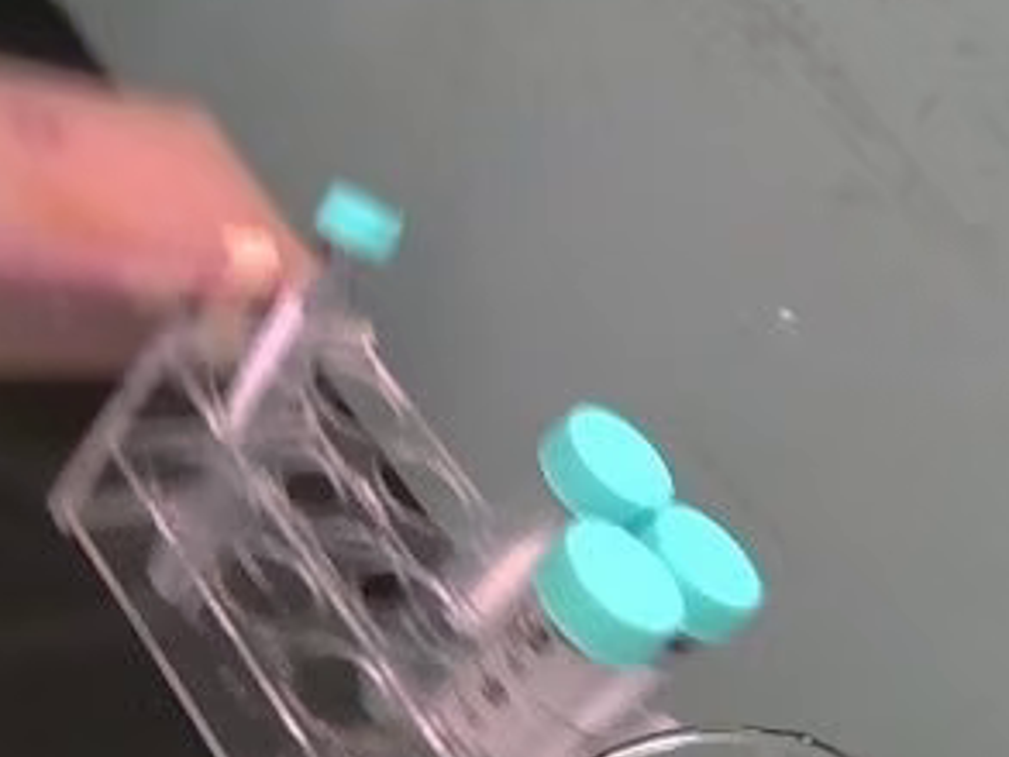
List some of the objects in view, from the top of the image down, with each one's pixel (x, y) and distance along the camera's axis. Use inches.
- tube with teal cap: [352, 225]; 13.9 in
- tube with teal cap: [594, 462]; 13.2 in
- tube with teal cap: [721, 586]; 12.8 in

